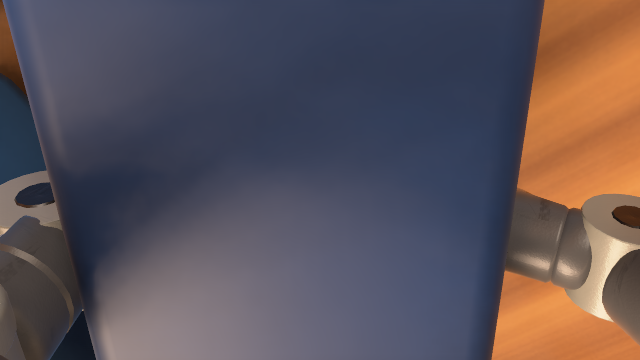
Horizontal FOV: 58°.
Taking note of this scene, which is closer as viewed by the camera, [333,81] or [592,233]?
[333,81]

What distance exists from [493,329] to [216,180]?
0.066 meters

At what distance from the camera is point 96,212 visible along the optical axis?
0.353ft

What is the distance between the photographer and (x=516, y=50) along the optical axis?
0.092m

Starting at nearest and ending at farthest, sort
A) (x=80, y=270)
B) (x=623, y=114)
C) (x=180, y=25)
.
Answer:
(x=180, y=25) < (x=80, y=270) < (x=623, y=114)

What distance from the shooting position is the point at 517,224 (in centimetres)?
13.1

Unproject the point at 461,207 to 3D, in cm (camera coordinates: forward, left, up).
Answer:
(10.4, -2.6, -0.5)

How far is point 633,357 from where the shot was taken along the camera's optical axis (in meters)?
0.276

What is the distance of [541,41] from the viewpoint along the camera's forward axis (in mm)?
212

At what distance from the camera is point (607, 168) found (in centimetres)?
23.2

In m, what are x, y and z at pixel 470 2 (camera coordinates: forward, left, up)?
(0.088, -0.023, 0.027)

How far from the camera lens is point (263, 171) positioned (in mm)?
102

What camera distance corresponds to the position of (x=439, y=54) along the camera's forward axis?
92mm

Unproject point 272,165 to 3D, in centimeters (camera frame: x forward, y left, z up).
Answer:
(10.2, 0.8, 0.3)

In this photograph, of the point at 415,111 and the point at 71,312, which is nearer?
the point at 415,111

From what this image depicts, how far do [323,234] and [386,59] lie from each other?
0.035 m

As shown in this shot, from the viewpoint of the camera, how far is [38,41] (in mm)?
93

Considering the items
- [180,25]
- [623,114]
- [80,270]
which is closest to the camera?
[180,25]

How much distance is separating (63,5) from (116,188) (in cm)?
3.3

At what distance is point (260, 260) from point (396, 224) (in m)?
0.027

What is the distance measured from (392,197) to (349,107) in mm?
19

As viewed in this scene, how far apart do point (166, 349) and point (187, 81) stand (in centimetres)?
6.0

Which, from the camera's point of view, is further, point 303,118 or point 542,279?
point 542,279
